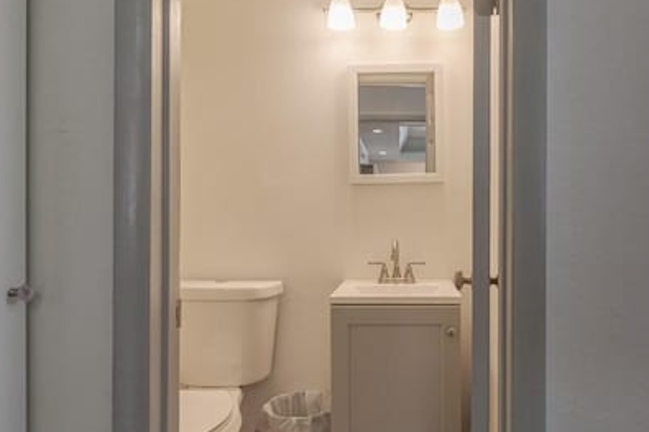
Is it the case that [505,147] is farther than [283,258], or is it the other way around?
[283,258]

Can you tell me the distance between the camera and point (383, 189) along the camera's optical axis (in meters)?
2.14

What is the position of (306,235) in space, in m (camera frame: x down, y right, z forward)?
(0.08, -0.07, 2.18)

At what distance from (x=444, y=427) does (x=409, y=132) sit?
1138 mm

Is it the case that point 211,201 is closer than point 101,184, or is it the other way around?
point 101,184

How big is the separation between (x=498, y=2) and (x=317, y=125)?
3.95 feet

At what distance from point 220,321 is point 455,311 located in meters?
0.89

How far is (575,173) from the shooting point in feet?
2.91

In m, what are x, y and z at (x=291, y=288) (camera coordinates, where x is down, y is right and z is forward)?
(0.30, -0.13, 2.19)

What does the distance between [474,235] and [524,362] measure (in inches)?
10.8

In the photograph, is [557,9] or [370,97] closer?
[557,9]

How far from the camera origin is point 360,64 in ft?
6.97

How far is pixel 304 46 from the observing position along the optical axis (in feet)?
7.16

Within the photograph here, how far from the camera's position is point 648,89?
0.86 meters

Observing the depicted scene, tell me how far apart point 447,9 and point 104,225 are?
61.2 inches

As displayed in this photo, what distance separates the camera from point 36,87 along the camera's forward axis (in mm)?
1044

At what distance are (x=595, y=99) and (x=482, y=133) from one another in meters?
0.22

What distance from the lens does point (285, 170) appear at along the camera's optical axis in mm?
2199

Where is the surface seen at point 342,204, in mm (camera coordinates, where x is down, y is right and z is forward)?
(-48, 84, 2162)

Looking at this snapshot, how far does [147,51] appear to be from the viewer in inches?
39.5

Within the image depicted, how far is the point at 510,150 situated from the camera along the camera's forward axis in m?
0.93
